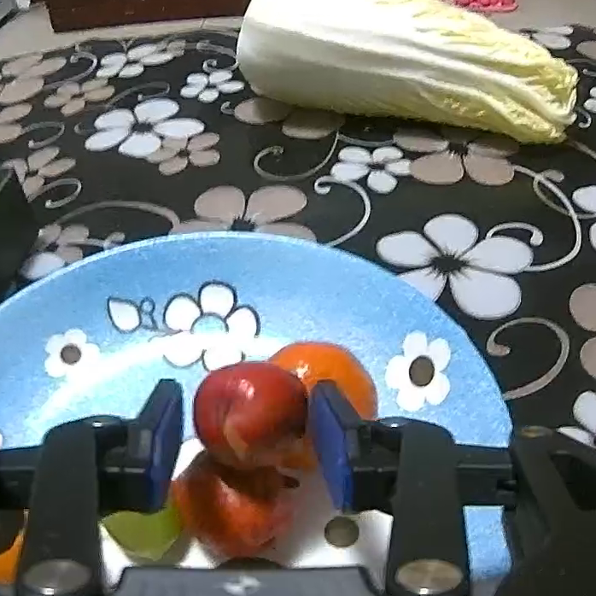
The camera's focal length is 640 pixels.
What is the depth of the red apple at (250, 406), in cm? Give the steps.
Real span ≈ 2.3 cm
Edges: (250, 362), (250, 466)
Apparent span = 466 - 362 = 104 px
Distance = focal length * real span / apparent span = 640 * 2.3 / 104 = 14.2 cm
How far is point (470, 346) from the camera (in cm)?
19.6
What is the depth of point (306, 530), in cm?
18.5
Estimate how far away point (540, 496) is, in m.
0.068
